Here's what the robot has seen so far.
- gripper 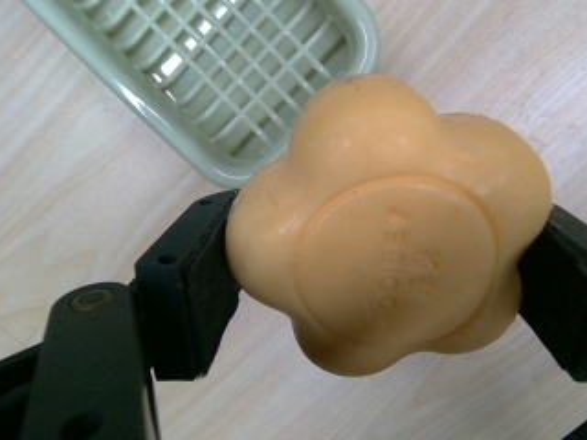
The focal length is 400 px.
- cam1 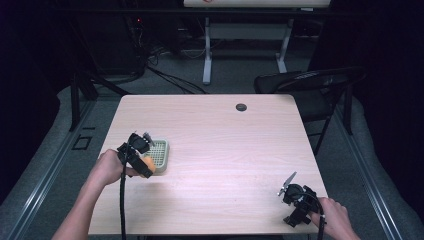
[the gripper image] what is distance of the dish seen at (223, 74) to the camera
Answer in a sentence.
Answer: The camera sees the dish seen at (223, 74) at a depth of 0.169 m.
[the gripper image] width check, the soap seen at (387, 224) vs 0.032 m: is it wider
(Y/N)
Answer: Y.
